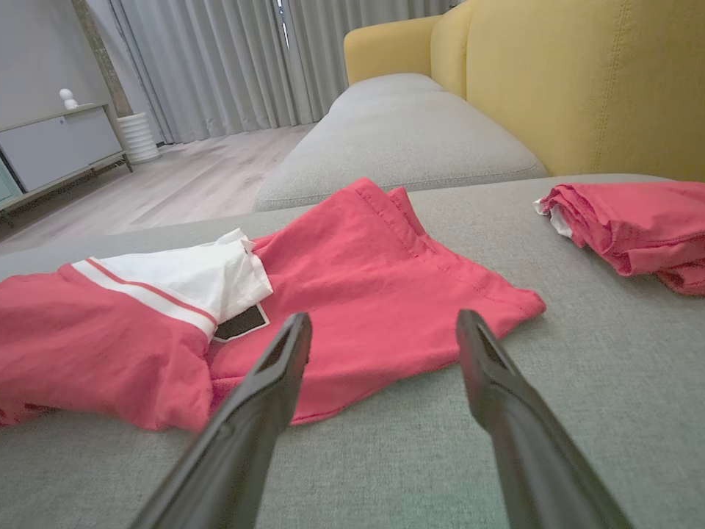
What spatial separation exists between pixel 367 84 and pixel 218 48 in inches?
77.60

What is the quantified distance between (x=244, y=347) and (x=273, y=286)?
5.0 centimetres

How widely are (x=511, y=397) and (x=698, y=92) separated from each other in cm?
65.2

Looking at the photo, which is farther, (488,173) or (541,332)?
(488,173)

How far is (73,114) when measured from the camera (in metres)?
2.44

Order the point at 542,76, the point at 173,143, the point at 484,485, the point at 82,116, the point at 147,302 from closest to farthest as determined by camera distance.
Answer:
the point at 484,485, the point at 147,302, the point at 542,76, the point at 82,116, the point at 173,143

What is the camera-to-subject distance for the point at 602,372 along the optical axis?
18.1cm

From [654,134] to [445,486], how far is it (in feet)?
2.00

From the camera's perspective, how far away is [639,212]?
0.23 m

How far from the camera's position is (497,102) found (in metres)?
0.99

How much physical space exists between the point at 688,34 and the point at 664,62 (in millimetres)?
39

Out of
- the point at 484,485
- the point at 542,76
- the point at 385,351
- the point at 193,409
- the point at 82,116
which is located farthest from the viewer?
the point at 82,116

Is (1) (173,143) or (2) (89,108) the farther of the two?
(1) (173,143)

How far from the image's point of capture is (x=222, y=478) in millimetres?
60

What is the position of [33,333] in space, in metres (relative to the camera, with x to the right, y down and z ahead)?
(-0.189, 0.041, 0.220)

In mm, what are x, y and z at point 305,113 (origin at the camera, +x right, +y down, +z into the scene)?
(-436, -1430, 3600)

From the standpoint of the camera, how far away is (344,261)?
286mm

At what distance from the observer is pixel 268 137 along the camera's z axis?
10.614 ft

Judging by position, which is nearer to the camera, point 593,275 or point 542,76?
point 593,275

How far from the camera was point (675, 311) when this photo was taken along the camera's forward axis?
20.7 centimetres

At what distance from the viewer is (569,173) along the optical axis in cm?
60.1

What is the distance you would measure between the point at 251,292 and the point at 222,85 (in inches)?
152.96

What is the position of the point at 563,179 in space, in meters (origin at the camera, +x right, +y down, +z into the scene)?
(0.269, -0.109, 0.450)
